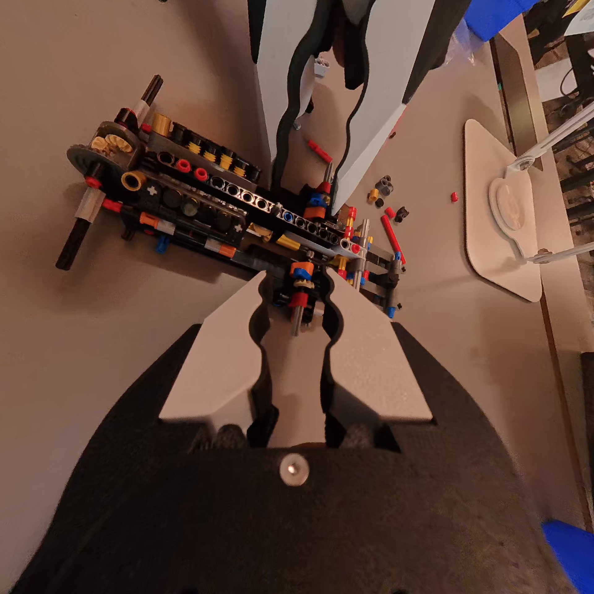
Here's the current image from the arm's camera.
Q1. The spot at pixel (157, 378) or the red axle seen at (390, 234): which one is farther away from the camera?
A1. The red axle seen at (390, 234).

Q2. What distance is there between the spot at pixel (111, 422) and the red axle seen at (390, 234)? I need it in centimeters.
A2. 22.4 cm.

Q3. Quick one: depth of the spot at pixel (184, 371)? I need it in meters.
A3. 0.074 m.

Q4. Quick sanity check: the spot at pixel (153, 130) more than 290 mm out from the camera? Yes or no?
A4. No.

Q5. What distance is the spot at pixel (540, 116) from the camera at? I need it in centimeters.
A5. 47.5 cm.

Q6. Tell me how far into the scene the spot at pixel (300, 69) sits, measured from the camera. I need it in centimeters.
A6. 13.4 cm.

